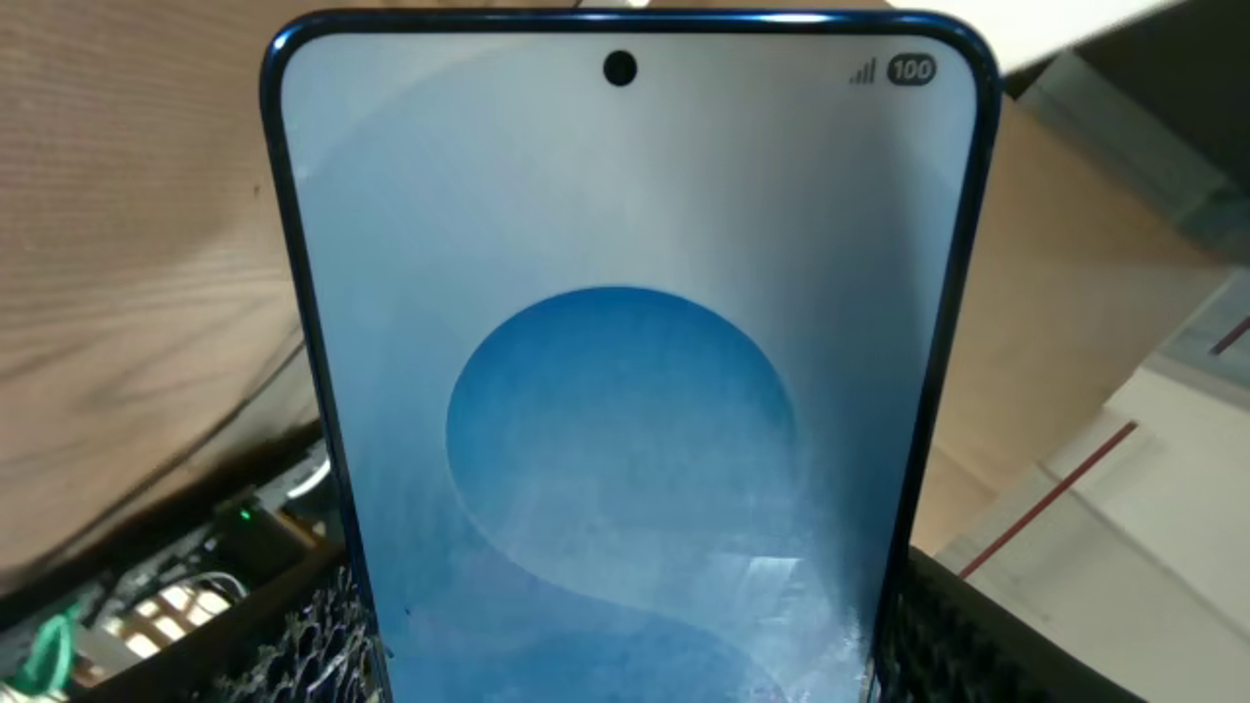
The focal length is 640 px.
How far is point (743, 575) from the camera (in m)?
0.084
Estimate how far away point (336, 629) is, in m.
0.082
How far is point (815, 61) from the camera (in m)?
0.062
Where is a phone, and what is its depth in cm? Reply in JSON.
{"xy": [631, 207], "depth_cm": 6.8}
